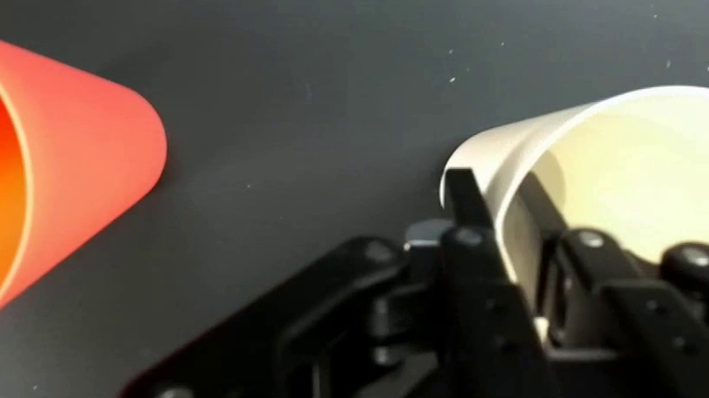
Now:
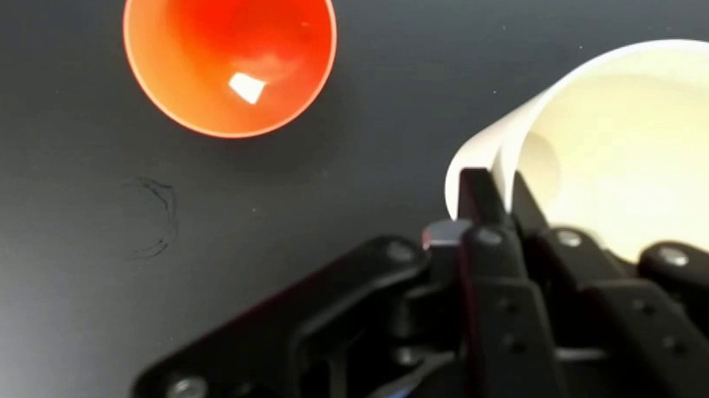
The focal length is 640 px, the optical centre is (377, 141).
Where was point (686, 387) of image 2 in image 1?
on the gripper
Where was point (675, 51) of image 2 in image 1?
moved
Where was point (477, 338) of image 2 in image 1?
on the gripper
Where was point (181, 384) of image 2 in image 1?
on the gripper
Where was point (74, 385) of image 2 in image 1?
out of view
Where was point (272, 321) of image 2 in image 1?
on the gripper
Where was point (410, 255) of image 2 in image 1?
on the gripper
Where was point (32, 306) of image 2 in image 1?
out of view
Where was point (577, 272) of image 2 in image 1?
on the gripper
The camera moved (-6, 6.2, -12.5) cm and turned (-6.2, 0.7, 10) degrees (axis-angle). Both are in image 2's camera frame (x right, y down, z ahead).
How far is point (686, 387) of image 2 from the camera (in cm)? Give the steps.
Same point in image 1: it moves with the camera, so can't triangulate
Depth by eye ≈ 7.9 cm
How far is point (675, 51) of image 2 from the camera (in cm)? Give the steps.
Same point in image 1: it moved, so can't triangulate
Depth by eye ≈ 17.6 cm
